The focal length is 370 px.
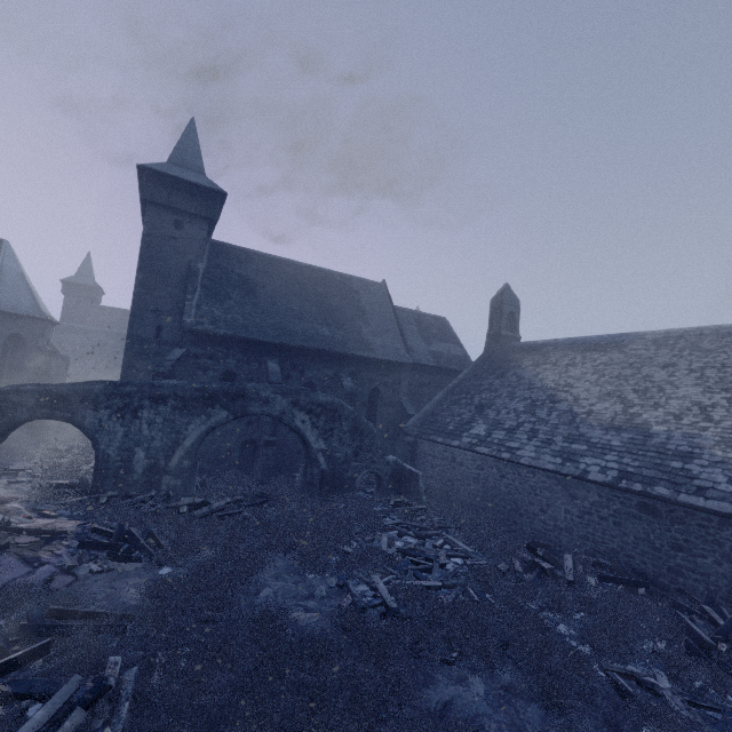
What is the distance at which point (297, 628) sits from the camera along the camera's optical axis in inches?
293

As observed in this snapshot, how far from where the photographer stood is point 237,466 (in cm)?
1870

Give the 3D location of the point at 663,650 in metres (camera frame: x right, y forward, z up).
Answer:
(6.06, 7.44, -5.78)

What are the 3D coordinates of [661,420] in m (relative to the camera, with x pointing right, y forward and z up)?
(10.12, 12.52, -1.86)

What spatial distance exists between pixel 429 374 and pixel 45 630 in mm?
21680

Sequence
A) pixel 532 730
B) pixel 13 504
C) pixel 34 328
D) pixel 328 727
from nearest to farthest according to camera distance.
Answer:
pixel 328 727 < pixel 532 730 < pixel 13 504 < pixel 34 328

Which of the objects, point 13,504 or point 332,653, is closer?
point 332,653

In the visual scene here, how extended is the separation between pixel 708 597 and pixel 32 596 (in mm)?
15494

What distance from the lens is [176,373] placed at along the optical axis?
17.0 meters

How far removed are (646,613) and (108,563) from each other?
1328 cm

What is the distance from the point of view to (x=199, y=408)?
14.2 m

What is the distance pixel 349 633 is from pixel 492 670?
2.71 m

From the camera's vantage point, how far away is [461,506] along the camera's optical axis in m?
16.9

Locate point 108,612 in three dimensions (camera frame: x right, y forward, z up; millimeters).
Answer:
(-4905, 6961, -4688)

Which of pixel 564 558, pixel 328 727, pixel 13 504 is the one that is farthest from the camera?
pixel 13 504

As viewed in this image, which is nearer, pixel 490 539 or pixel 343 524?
pixel 490 539

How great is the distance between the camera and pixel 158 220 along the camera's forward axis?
64.1ft

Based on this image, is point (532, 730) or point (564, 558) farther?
point (564, 558)

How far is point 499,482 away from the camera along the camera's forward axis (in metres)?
15.5

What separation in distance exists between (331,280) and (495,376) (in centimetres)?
1253

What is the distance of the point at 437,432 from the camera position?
19.7 metres

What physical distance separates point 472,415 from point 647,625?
1129 centimetres

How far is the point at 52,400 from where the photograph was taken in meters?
12.4
